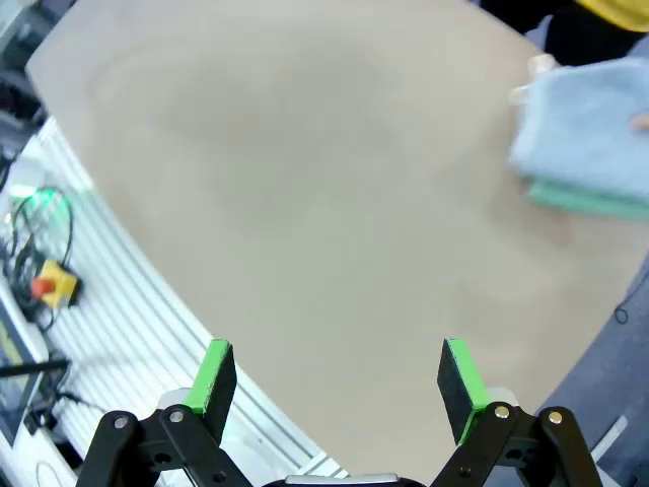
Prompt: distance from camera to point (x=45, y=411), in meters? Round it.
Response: roughly 0.60 meters

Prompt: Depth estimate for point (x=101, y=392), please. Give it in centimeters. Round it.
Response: roughly 60 centimeters

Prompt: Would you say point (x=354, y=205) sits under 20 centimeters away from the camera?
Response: no

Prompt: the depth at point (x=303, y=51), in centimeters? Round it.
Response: roughly 46 centimeters

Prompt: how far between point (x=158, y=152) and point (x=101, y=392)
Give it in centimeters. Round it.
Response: roughly 49 centimeters

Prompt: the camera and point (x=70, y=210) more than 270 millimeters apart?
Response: yes

